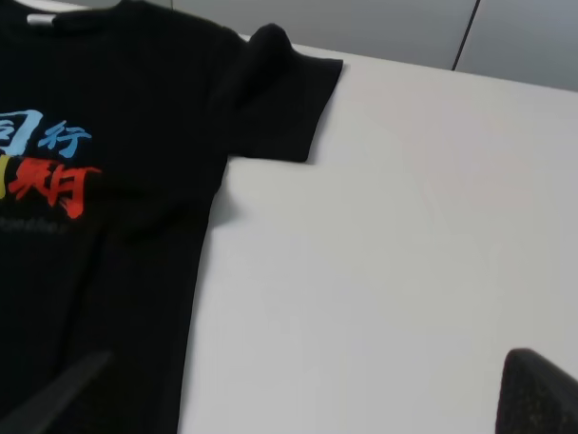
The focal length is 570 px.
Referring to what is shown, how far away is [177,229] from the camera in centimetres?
46.5

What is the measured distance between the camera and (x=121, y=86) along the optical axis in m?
0.577

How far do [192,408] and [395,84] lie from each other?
1.390ft

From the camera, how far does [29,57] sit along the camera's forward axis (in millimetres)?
599

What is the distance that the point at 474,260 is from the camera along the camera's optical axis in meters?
0.478

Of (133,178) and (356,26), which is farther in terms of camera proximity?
(356,26)

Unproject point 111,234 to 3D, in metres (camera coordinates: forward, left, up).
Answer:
(0.454, 0.140, -0.014)

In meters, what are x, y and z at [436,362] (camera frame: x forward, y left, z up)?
(0.410, -0.105, -0.103)

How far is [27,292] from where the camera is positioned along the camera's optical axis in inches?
16.16

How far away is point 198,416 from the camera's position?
36.4cm

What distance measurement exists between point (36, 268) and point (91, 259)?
39 millimetres

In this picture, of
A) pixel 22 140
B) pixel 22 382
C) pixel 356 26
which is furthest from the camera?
pixel 356 26

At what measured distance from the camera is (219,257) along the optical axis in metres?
0.451

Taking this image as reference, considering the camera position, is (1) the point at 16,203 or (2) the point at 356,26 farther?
(2) the point at 356,26

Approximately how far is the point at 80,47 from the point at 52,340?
0.353 meters

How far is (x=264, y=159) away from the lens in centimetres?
53.2

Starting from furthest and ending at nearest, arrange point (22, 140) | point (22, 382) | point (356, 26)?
point (356, 26), point (22, 140), point (22, 382)

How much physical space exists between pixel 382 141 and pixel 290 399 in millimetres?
288

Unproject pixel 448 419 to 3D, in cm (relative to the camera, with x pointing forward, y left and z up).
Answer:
(38.2, -10.5, -13.4)

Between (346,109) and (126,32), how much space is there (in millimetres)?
257

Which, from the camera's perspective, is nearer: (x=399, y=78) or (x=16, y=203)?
(x=16, y=203)

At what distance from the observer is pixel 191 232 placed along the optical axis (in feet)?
1.521

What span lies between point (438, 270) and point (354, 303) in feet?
0.266
